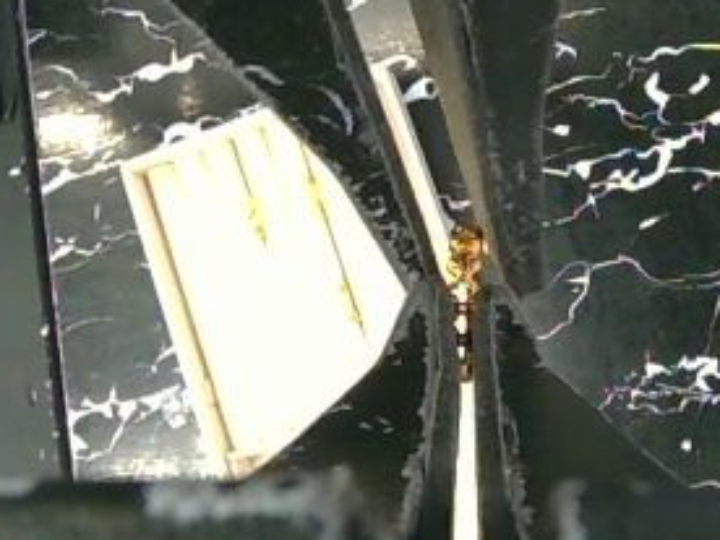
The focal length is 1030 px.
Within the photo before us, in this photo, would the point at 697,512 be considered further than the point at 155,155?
No

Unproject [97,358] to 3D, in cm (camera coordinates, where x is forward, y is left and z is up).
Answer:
(51.8, 12.5, -4.1)

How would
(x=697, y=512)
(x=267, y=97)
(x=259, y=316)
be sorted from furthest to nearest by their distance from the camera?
1. (x=259, y=316)
2. (x=267, y=97)
3. (x=697, y=512)

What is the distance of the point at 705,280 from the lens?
0.460 m

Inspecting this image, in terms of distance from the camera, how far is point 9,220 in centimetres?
52.7

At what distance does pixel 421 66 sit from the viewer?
487 millimetres

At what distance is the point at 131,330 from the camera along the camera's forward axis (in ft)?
1.689

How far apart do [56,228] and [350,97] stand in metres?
0.429

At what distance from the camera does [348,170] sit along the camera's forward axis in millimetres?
134

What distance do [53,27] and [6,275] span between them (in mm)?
126

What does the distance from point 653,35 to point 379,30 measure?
0.132 m

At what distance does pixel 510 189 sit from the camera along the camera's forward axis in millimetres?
139

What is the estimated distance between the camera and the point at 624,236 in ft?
1.533

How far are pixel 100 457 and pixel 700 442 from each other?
284 mm

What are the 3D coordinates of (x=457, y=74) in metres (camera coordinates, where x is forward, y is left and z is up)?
(0.124, -0.012, 0.024)

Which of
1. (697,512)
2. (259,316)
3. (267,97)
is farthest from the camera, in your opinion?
(259,316)

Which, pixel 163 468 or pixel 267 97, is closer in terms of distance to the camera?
pixel 267 97

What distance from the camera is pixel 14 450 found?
0.524 metres

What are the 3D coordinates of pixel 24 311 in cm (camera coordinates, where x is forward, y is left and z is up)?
(52.4, 16.2, -1.9)

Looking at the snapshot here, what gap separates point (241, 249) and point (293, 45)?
1.244ft

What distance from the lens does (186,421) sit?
50.8 centimetres

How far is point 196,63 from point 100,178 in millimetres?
74

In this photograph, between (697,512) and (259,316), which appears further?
(259,316)
